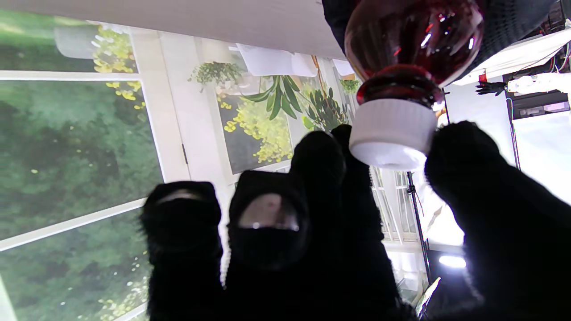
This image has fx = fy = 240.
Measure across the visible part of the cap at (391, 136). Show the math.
Physical size: about 2.6 cm
Edges: (385, 168), (399, 99)
Size in the image = sqrt((399 - 385)^2 + (168 - 99)^2) = 70 px
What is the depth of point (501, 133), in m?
3.18
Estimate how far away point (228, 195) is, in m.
0.53
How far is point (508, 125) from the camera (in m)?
3.11
